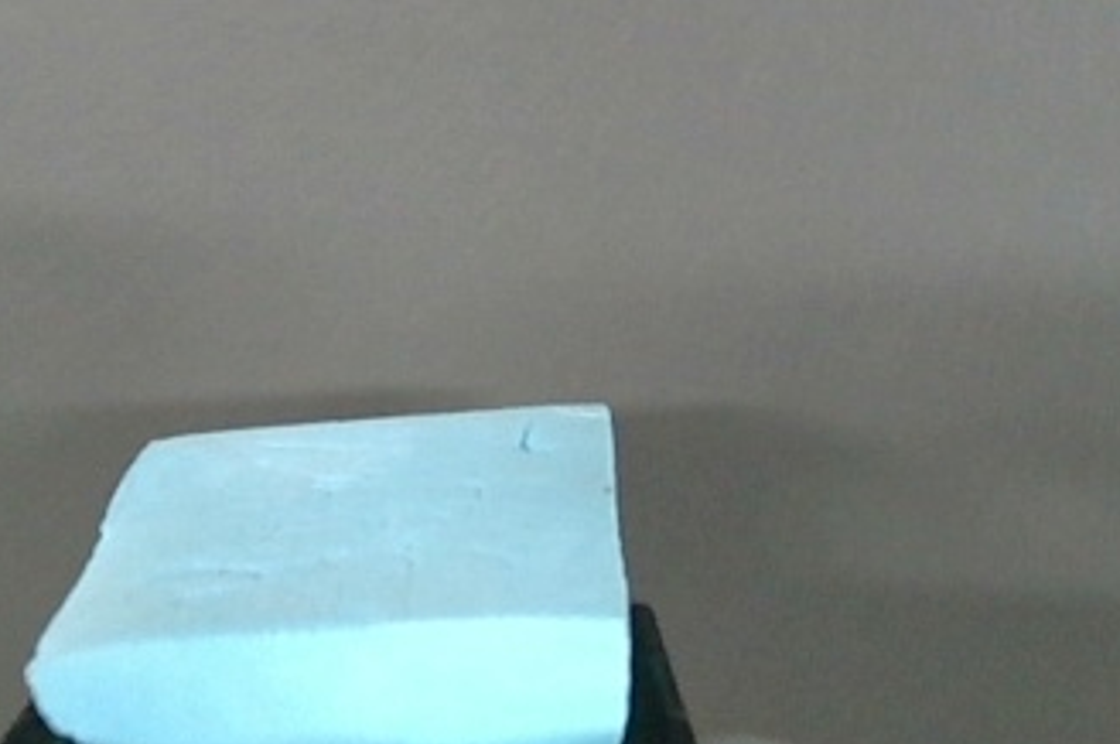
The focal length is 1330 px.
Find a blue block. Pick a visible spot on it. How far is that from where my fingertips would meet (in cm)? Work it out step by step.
Where the fingertips would meet: at (374, 729), depth ≈ 16.4 cm
Blue block: at (329, 667), depth ≈ 12.8 cm
Forward = object depth - fingertip depth = 12.8 - 16.4 = -3.6 cm
Right of the fingertips ≈ -0.2 cm
Down from the fingertips ≈ -2.0 cm
Distance = √(forward² + right² + down²) = √((-3.6)² + (-0.2)² + (-2.0)²) = 4.1 cm
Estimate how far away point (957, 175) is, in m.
0.205
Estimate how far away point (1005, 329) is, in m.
0.212
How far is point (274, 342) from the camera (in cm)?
21.9
